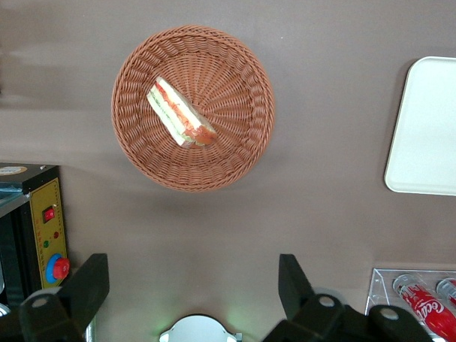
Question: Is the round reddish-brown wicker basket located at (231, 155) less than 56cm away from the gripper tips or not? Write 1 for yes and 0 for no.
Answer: 1

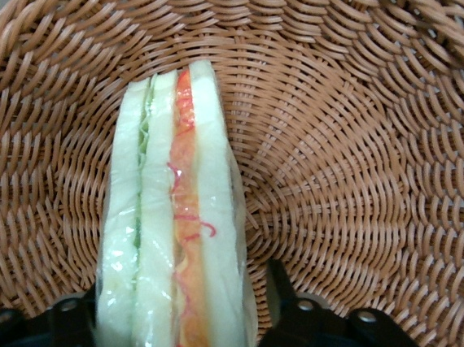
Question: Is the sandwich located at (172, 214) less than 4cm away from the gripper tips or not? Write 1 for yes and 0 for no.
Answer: 0

